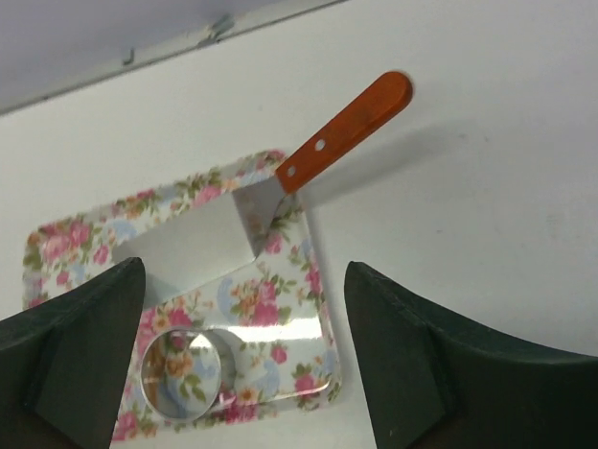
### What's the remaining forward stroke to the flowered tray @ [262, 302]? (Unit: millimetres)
Looks like 87 mm.

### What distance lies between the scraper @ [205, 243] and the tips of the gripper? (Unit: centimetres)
23.1 cm, roughly.

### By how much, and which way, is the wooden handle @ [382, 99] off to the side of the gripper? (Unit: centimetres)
About 8.6 cm to the right.

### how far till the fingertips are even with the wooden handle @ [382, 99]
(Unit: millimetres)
144 mm ahead.

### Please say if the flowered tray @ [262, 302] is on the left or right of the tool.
That's right.

